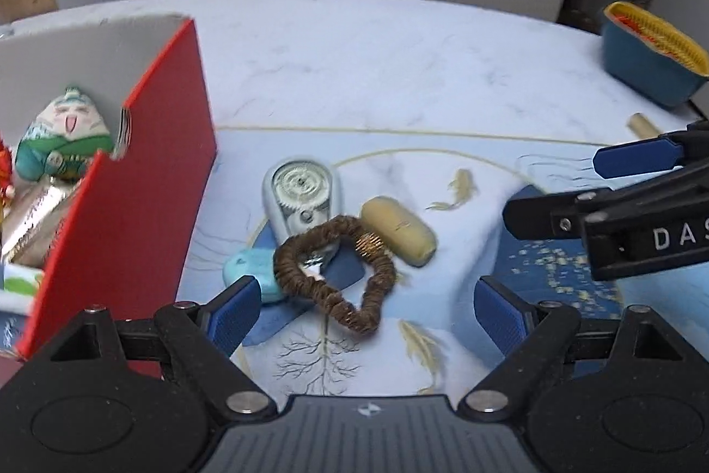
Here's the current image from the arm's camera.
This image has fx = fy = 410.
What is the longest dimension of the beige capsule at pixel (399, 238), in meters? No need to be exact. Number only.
0.05
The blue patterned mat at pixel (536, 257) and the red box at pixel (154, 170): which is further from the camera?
blue patterned mat
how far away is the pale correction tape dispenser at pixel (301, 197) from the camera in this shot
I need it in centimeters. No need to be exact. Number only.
25
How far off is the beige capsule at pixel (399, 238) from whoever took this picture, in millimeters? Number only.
235
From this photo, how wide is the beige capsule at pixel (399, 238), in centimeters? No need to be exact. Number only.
3
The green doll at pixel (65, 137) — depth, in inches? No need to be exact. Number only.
8
